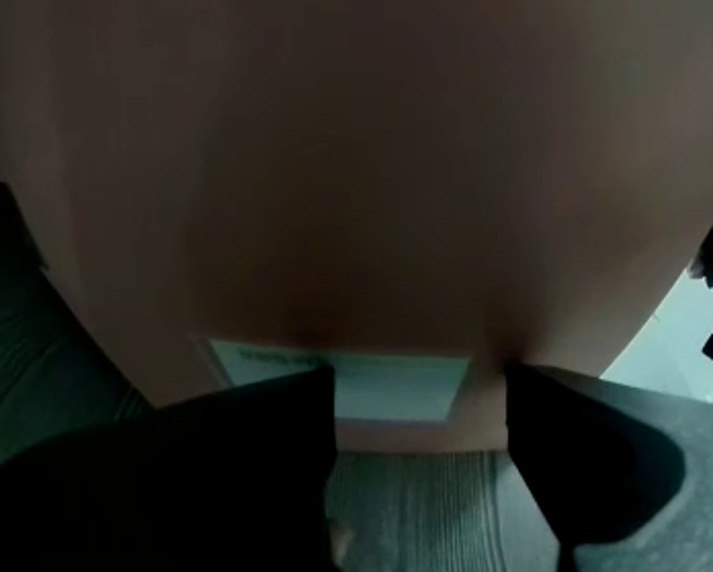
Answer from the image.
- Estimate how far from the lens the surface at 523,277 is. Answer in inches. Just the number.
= 2.9
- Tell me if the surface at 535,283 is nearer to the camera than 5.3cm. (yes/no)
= No
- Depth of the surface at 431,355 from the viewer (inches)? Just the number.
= 4.1
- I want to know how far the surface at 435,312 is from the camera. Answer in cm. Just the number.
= 8.8
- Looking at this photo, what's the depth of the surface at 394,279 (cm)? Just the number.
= 7.9
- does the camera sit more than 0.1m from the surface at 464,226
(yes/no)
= No
